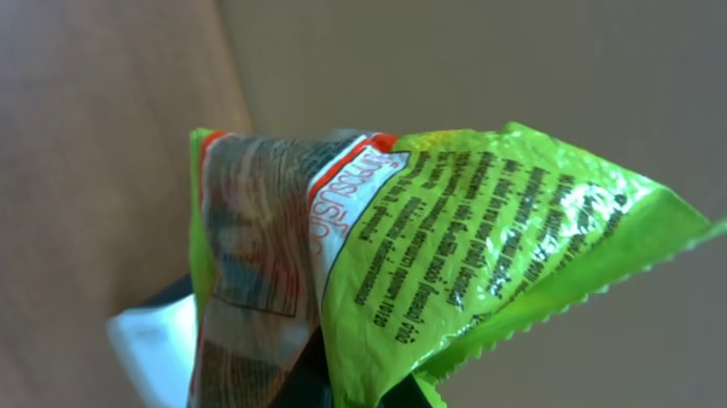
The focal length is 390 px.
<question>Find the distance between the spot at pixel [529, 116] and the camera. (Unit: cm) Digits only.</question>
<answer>26.6</answer>
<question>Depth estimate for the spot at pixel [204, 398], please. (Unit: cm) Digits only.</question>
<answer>11.1</answer>
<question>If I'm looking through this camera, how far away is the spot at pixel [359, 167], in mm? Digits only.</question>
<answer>98</answer>
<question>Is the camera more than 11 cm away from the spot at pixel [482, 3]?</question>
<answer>Yes</answer>
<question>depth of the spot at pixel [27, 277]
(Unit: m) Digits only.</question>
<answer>0.226</answer>
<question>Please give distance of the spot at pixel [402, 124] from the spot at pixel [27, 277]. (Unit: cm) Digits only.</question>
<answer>27.0</answer>
